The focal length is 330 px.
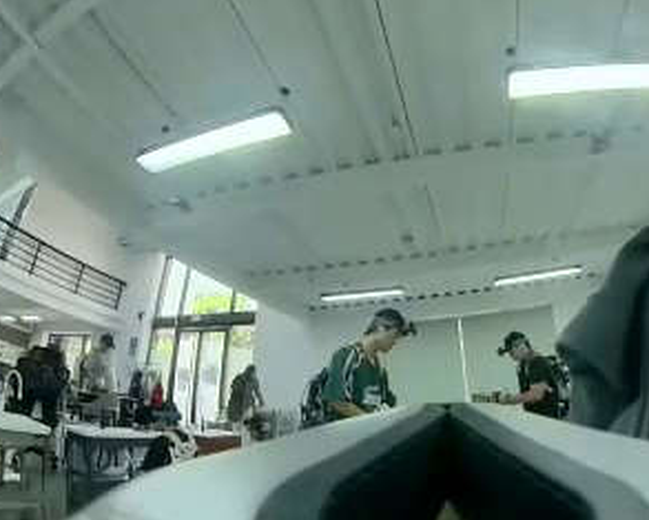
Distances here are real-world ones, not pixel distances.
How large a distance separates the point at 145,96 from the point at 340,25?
1377 mm

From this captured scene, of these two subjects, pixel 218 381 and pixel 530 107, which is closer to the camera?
pixel 530 107

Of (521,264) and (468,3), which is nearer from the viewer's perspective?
(468,3)

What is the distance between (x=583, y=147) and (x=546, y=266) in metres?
2.254

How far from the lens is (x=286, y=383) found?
5427 millimetres

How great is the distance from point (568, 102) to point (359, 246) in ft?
8.757

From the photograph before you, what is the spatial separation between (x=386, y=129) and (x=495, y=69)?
0.830m

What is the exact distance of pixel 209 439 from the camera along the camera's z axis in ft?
11.592

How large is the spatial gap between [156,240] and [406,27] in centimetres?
320.5

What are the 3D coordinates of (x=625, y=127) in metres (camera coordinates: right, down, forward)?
(2.163, -0.998, 1.684)

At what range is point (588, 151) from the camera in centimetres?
180.7

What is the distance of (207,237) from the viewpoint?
154.29 inches

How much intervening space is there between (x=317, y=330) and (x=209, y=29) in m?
4.557

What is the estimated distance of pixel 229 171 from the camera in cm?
276.6

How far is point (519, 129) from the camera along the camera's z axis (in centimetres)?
196.5

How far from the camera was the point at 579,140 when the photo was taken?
1859 mm

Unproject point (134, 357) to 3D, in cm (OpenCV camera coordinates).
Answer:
(-388.6, 193.7, 673.2)

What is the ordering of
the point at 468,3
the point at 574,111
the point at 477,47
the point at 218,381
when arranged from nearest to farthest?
the point at 468,3 < the point at 477,47 < the point at 574,111 < the point at 218,381

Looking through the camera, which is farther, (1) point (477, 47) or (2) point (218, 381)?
(2) point (218, 381)

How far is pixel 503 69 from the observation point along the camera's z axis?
61.49 inches

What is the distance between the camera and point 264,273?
15.686ft

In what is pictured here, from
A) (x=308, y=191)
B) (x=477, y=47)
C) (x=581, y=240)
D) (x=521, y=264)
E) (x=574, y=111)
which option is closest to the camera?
(x=477, y=47)

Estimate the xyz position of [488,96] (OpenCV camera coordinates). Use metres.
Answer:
(0.976, -1.044, 1.768)
